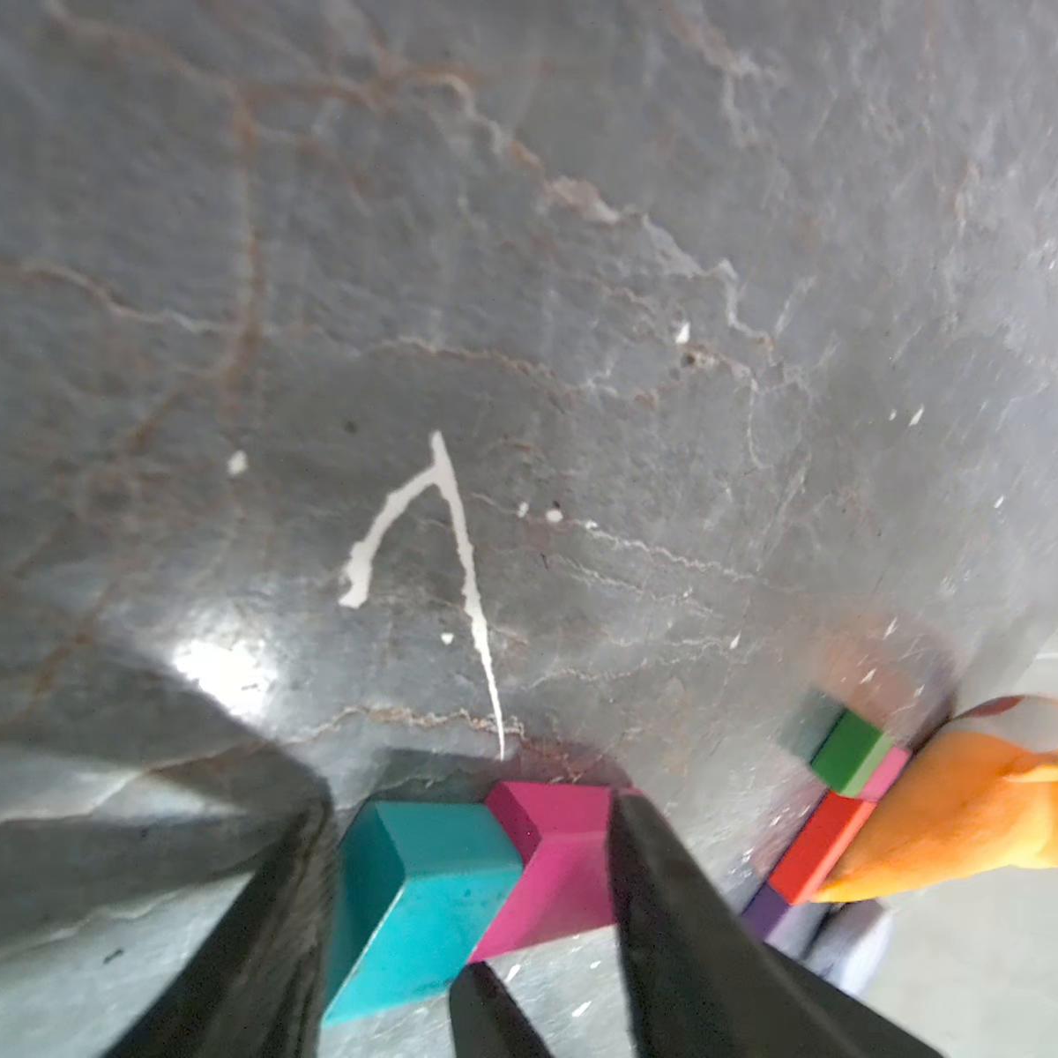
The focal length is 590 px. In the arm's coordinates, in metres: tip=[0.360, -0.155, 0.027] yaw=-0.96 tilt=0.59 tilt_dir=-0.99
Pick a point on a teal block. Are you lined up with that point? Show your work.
Teal block: pixel (425, 901)
Going straight down, the gripper lands at: (457, 821)
Error right in the picture ~ -0.009 m
Error up in the picture ~ -0.005 m
Picture right, in the arm's axes = (cos(yaw), sin(yaw)) = (cos(-0.96), sin(-0.96)) = (0.574, -0.819)
Picture up, in the arm's axes = (-sin(yaw), cos(yaw)) = (0.819, 0.574)
Move = error right * picture right + error up * picture up = -0.009 * (0.574, -0.819) + (-0.005) * (0.819, 0.574) = (-0.009, 0.005) m
New position = tip + move = (0.360, -0.155) + (-0.009, 0.005) = (0.351, -0.150) m
Distance to move = sqrt((-0.009)**2 + 0.005**2) = 0.010 m
Lined up (within 0.02 m)? 0.010 < 0.02, so yes
